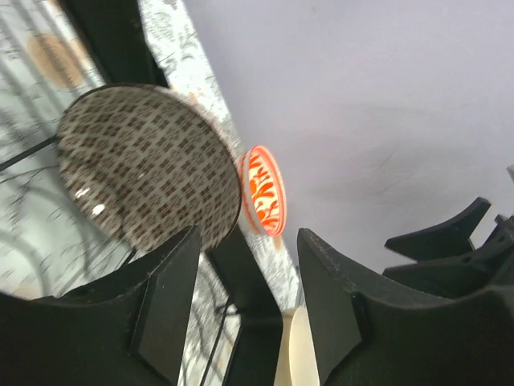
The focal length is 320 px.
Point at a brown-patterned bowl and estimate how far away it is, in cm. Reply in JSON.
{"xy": [147, 166], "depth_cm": 19.5}
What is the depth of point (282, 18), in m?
0.424
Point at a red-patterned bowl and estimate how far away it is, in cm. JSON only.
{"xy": [265, 204], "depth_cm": 43.8}
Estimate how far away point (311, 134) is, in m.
0.501
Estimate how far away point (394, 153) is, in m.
0.482
